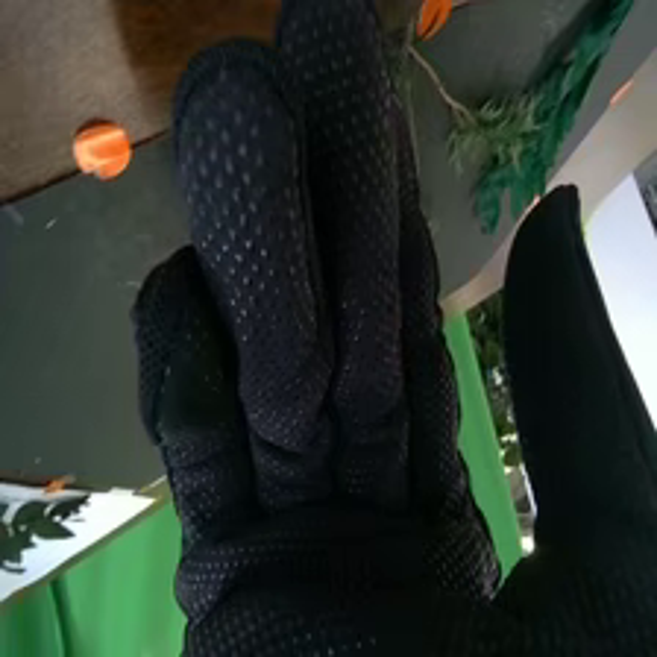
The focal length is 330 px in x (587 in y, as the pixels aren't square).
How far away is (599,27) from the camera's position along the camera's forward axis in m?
0.178

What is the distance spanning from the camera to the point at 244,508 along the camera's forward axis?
0.235ft

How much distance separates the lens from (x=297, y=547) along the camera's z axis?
0.066 metres

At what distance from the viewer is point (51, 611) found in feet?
3.530

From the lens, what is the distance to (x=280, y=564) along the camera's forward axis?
0.217 feet

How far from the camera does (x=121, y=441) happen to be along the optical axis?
0.771 ft

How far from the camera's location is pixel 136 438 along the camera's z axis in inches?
9.68
